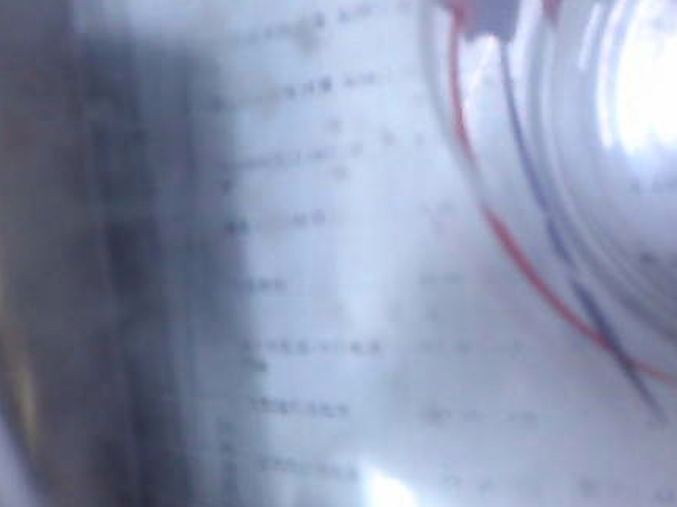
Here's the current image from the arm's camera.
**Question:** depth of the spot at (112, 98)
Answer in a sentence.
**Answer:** Relative to the camera, the spot at (112, 98) sits at a depth of 13.6 cm.

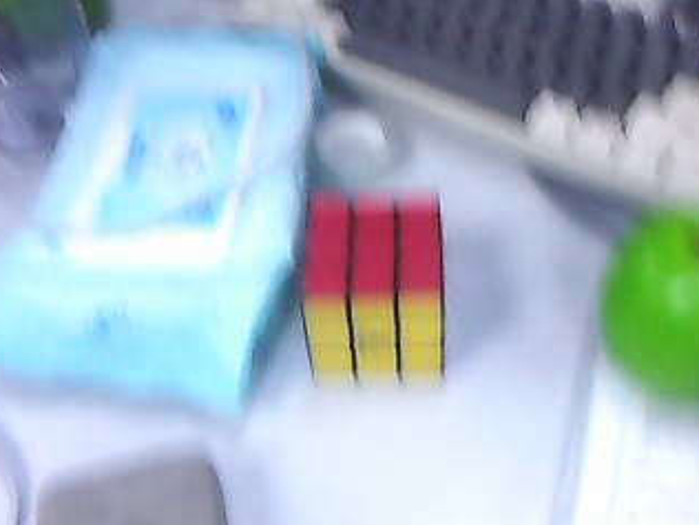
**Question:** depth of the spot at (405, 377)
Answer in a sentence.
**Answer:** Relative to the camera, the spot at (405, 377) sits at a depth of 43.7 cm.

